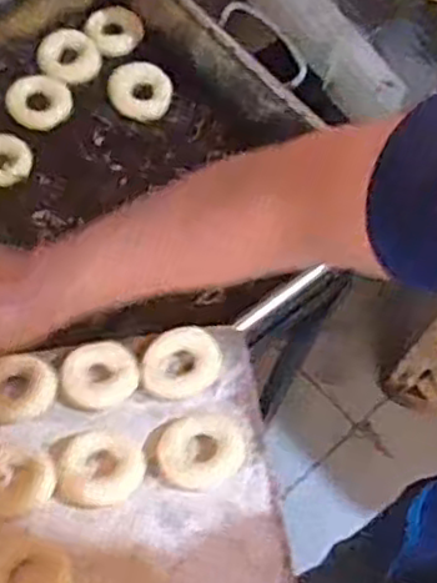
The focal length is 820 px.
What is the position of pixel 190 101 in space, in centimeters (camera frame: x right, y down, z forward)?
(-3.5, -22.4, 99.7)

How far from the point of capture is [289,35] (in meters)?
0.982

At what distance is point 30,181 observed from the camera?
0.931m

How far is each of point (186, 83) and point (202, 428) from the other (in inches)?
18.51

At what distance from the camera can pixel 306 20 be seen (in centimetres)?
99.3

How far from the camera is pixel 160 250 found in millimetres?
540

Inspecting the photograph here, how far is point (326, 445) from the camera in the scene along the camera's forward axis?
169.6cm

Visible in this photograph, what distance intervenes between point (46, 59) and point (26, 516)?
585 mm

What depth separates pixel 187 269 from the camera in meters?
0.544

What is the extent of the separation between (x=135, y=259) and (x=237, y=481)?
9.04 inches

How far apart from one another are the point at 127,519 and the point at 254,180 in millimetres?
314

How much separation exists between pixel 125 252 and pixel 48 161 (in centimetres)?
43.8

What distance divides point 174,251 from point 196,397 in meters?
0.222

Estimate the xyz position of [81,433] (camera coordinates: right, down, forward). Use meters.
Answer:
(-0.117, 0.122, 0.689)

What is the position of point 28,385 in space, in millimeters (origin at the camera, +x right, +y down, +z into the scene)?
(-173, 85, 726)

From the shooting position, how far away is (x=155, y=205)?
52.2cm

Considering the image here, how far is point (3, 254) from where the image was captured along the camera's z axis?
664 millimetres

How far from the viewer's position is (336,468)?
1.681 m
